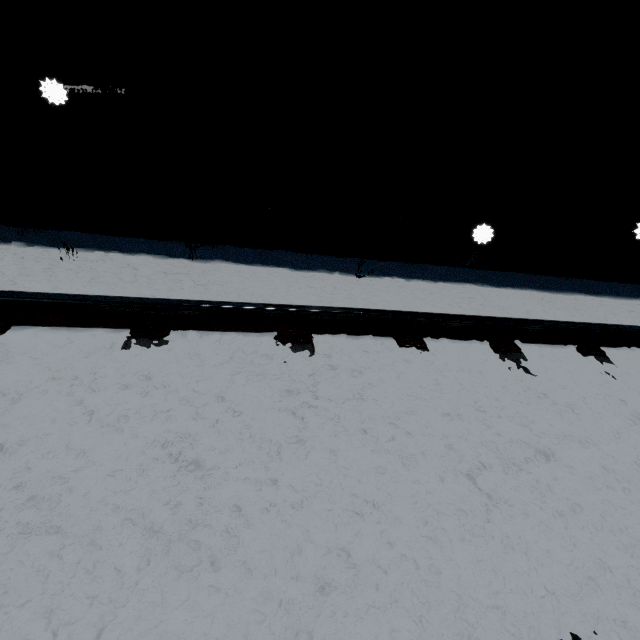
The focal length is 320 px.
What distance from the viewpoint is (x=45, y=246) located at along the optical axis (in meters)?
3.09

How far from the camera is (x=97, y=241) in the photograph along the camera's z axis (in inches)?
135

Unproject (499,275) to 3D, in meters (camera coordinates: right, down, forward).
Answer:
(2.44, -0.61, 4.36)

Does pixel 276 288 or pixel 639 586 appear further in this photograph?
pixel 276 288

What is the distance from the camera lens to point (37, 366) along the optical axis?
1.79 metres

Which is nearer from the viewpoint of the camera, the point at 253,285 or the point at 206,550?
the point at 206,550

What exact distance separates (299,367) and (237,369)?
400 mm

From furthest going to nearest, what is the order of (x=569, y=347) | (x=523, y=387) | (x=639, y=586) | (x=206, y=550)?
(x=569, y=347) → (x=523, y=387) → (x=639, y=586) → (x=206, y=550)

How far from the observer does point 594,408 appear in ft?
7.41

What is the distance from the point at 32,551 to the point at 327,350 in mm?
1677

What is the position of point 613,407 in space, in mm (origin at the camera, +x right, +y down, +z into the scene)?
(2099, 626, 2289)

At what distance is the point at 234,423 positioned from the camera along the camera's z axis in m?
1.69

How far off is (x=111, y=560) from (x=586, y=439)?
2.53 m

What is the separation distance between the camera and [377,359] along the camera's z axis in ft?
7.52

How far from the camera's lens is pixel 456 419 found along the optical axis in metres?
1.98

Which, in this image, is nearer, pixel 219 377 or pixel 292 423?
pixel 292 423

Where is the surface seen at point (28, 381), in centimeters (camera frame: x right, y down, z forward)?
(-154, 32, 169)

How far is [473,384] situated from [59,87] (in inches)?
158

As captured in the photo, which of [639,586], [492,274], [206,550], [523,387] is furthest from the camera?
[492,274]

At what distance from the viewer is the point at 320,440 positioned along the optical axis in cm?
169

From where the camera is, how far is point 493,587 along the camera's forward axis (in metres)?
1.24

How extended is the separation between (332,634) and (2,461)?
151 centimetres

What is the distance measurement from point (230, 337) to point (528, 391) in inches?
84.2
